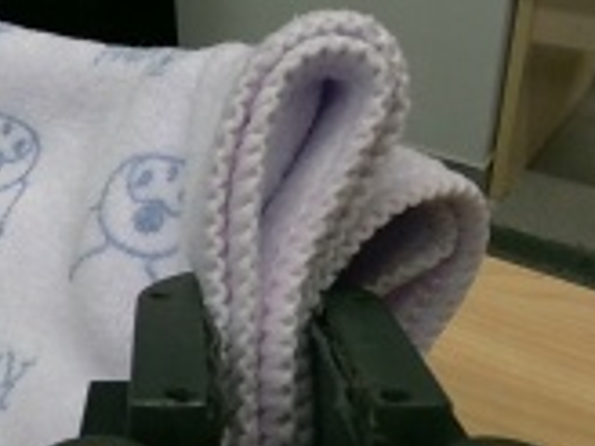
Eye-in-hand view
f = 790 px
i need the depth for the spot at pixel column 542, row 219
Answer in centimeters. 153 centimeters or so.
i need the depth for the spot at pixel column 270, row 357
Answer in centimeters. 9 centimeters or so.
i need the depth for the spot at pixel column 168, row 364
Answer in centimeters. 8 centimeters or so.
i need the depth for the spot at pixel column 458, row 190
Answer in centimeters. 11 centimeters or so.
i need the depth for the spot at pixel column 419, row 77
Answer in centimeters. 151 centimeters or so.
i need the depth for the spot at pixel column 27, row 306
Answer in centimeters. 12 centimeters or so.
